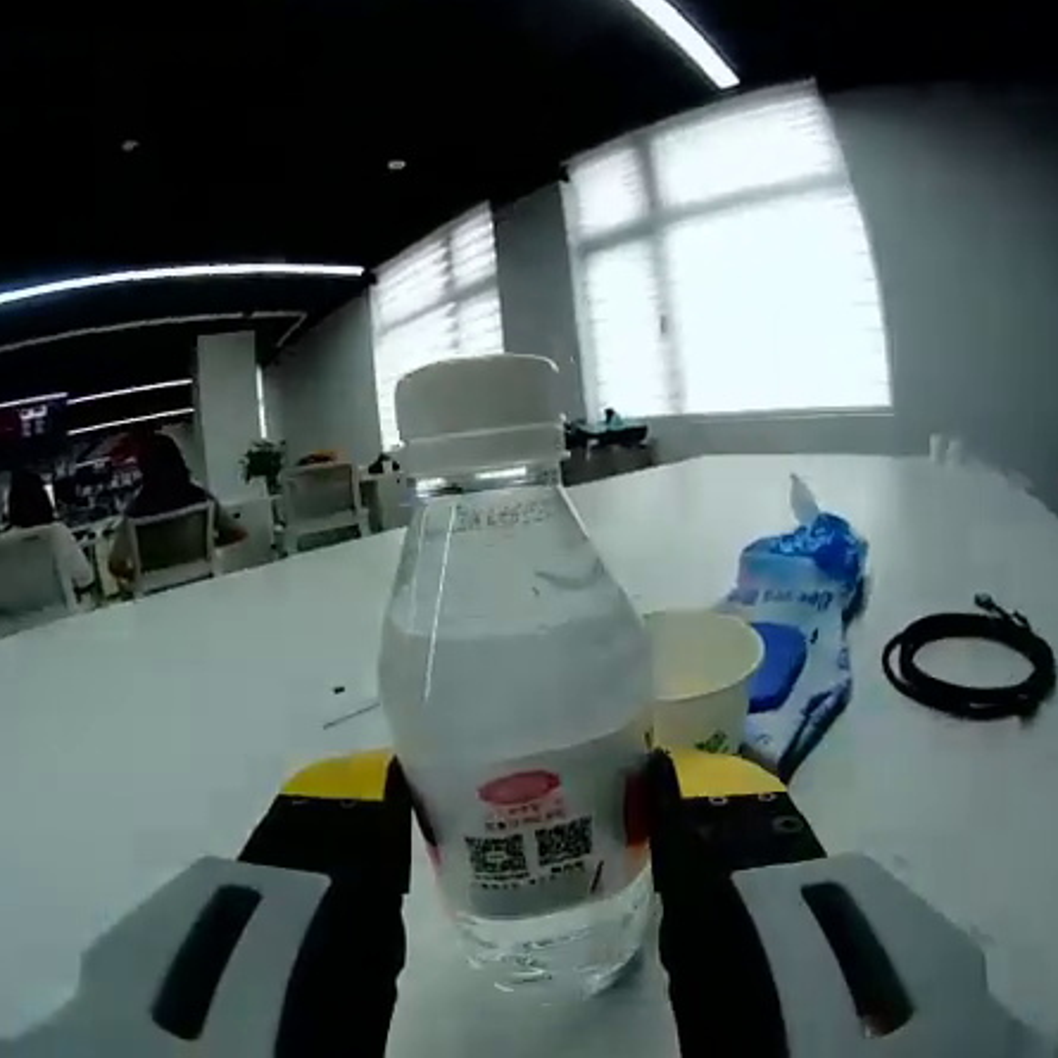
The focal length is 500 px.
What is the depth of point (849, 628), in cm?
33.0
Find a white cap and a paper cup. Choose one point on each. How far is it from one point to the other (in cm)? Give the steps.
White cap: pixel (474, 414), depth ~ 8.5 cm
Paper cup: pixel (707, 655), depth ~ 18.9 cm
Difference in the image plane ~ 10.6 cm
Depth difference = 18.9 - 8.5 = 10.4 cm
Total distance = sqrt(difference in the image plane**2 + depth difference**2) = sqrt(10.6**2 + 10.4**2) = 14.8 cm
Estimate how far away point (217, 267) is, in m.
2.97
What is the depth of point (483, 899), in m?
0.09
